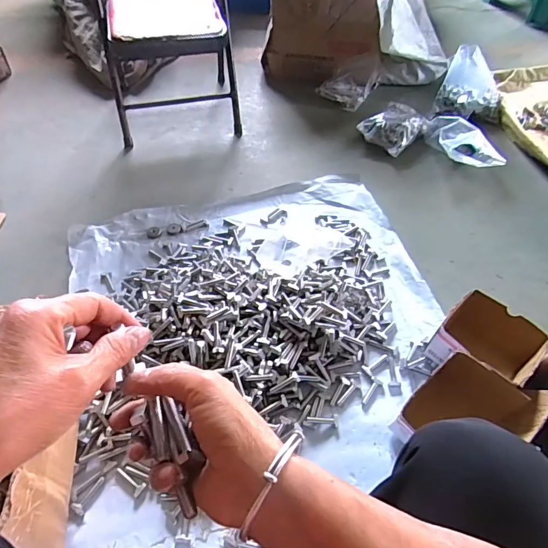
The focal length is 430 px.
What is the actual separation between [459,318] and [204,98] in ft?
3.289

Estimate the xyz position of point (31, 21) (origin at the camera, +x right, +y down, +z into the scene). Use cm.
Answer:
(-97.7, -101.8, 171.9)

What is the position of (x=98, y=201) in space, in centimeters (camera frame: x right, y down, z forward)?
(-42.2, -17.4, 102.6)

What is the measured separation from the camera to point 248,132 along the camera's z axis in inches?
47.85

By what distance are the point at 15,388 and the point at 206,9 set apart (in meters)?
1.154

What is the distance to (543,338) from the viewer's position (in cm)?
70.9

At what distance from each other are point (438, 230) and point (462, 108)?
1.370 feet

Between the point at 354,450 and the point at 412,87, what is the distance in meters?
1.259

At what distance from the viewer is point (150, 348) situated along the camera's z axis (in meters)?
0.723

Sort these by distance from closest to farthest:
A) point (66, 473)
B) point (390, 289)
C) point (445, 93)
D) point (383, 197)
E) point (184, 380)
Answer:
point (184, 380) → point (66, 473) → point (390, 289) → point (383, 197) → point (445, 93)

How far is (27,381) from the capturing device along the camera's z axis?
0.206 metres

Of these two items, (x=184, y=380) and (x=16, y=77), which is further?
(x=16, y=77)

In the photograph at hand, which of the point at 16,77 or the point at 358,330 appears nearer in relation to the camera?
the point at 358,330

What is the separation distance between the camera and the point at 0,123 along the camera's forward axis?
1.272m

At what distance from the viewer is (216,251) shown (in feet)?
3.034

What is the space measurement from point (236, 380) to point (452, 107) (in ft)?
3.158

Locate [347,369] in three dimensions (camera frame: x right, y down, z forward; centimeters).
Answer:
(12.9, 16.9, 75.2)

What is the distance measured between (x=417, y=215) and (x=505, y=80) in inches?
28.16

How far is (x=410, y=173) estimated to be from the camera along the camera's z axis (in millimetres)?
1090

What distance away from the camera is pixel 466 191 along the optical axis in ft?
3.438

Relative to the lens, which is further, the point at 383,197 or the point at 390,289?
the point at 383,197

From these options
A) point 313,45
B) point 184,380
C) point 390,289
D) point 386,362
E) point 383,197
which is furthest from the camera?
point 313,45

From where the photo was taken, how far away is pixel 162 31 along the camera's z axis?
992 millimetres
